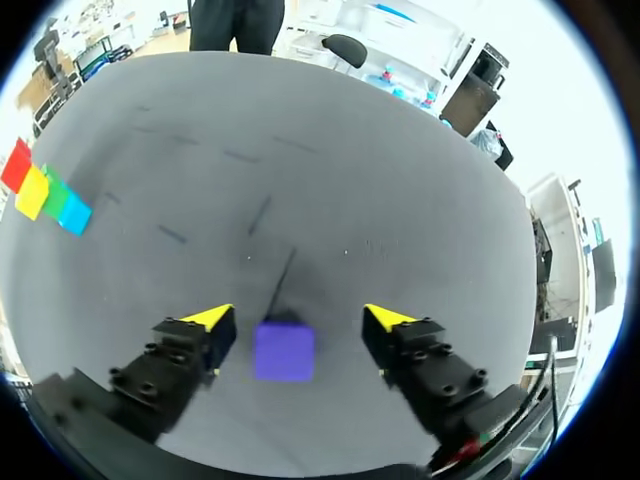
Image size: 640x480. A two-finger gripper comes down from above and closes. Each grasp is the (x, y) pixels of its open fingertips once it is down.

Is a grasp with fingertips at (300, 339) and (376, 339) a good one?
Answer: No

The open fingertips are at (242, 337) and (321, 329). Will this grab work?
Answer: Yes

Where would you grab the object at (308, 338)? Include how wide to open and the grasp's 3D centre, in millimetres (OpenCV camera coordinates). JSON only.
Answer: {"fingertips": [[242, 343], [324, 346]], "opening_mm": 51, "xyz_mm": [-14, 69, 116]}

